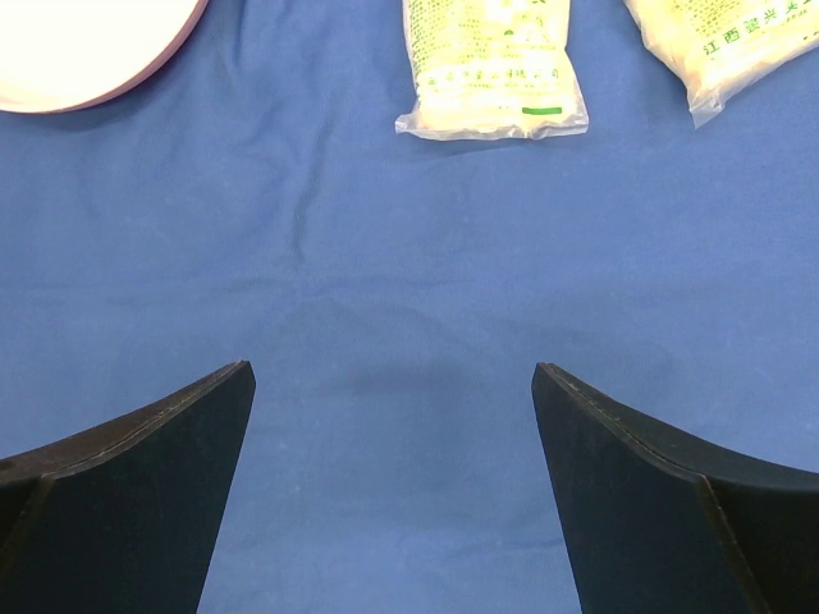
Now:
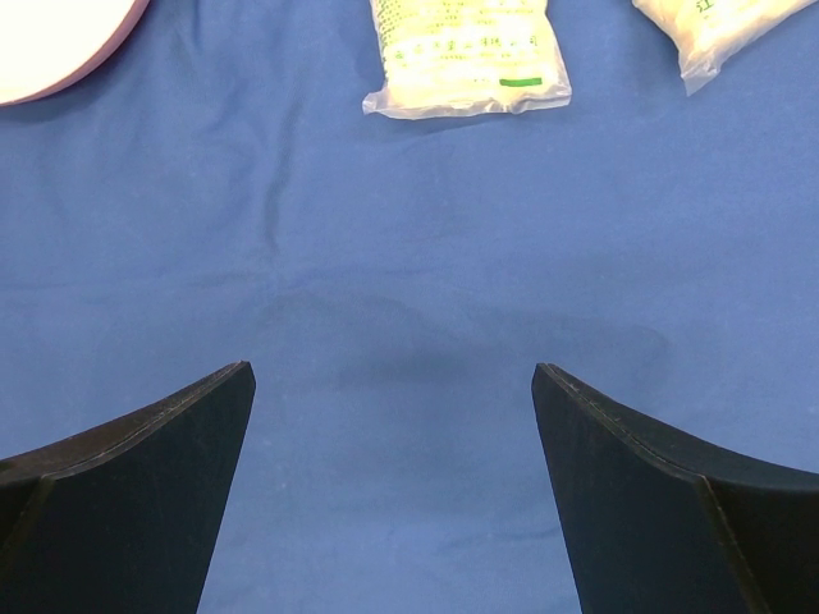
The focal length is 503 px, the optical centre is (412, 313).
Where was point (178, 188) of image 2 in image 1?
[211, 197]
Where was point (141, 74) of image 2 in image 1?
[182, 90]
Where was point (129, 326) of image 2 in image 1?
[154, 327]
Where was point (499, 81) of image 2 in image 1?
[522, 109]
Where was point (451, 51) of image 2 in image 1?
[478, 80]
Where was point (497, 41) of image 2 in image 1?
[521, 73]
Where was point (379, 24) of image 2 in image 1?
[413, 53]
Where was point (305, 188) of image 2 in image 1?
[333, 201]
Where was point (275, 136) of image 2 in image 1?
[307, 151]
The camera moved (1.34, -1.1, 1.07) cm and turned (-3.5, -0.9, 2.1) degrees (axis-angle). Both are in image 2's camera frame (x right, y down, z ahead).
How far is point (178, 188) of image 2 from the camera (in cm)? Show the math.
In image 1: (211, 197)
Lens distortion: small
Corrected for the turn = (211, 197) rotated by (3.5, 0.9, -2.1) degrees = (212, 172)
Shift in x = 212 − 178 = 34 px
Pixels from centre = 212 − 412 = -200 px
Depth = (focal length × move right − pixels from centre × move ahead) ÷ shift = (503 × 1.34 − (-200) × 1.07) ÷ 34 = (674.02 − (-214)) ÷ 34 = 888.02 ÷ 34 = 26.1 cm
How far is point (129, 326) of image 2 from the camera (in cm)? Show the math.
In image 1: (154, 327)
Lens distortion: small
Corrected for the turn = (154, 327) rotated by (3.5, 0.9, -2.1) degrees = (164, 306)
Shift in x = 164 − 129 = 35 px
Pixels from centre = 164 − 412 = -248 px
Depth = (focal length × move right − pixels from centre × move ahead) ÷ shift = (503 × 1.34 − (-248) × 1.07) ÷ 35 = (674.02 − (-265.36)) ÷ 35 = 939.38 ÷ 35 = 26.8 cm
